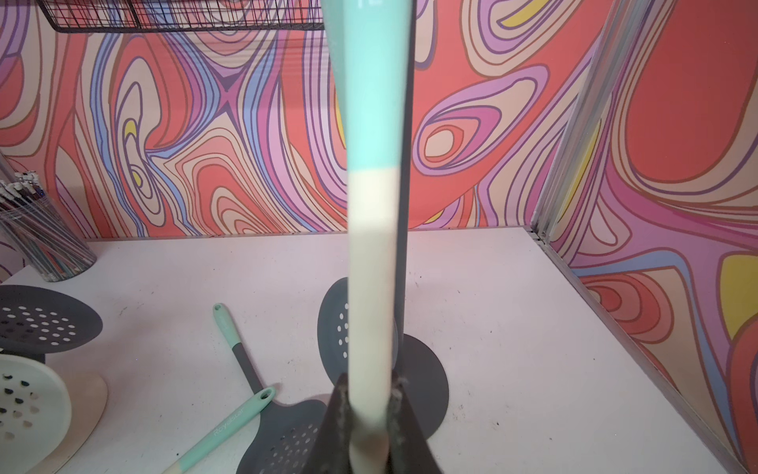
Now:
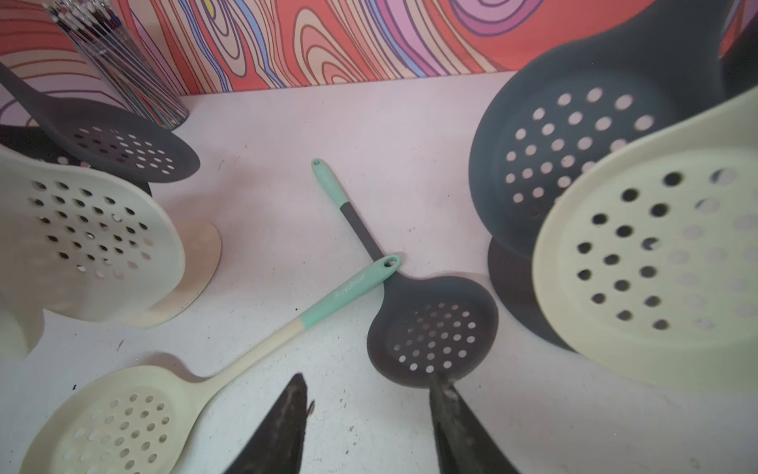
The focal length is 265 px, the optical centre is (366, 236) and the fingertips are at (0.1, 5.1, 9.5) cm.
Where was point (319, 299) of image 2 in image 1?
[199, 440]
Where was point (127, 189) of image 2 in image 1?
[26, 365]
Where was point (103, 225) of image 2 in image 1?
out of view
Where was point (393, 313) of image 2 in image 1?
[264, 441]
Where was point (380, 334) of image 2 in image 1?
[250, 463]
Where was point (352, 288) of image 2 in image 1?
[231, 423]
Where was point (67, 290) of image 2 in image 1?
out of view
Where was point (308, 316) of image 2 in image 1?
[187, 459]
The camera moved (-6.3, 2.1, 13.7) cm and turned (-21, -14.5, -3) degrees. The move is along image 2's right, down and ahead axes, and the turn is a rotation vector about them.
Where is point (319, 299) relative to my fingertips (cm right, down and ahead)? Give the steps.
Match in image 1: (199, 440)
Lens distortion: small, but non-square pixels can throw off triangulation
Depth ≈ 28.3 cm
Right of the camera ≈ -5.0 cm
Down from the camera ≈ 6.3 cm
Offset = (right, down, depth) − fingertips = (-5.0, 6.3, 28.3) − (0.1, 5.1, 9.5) = (-5.1, 1.2, 18.8) cm
Between the fingers? no
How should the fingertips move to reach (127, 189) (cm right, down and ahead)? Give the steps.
Match in image 1: (26, 365)
Lens distortion: small, but non-square pixels can throw off triangulation
Depth ≈ 18.9 cm
Right of the camera ≈ -17.0 cm
Down from the camera ≈ -3.1 cm
Offset = (right, down, depth) − fingertips = (-17.0, -3.1, 18.9) − (0.1, 5.1, 9.5) = (-17.1, -8.2, 9.4) cm
Between the fingers? no
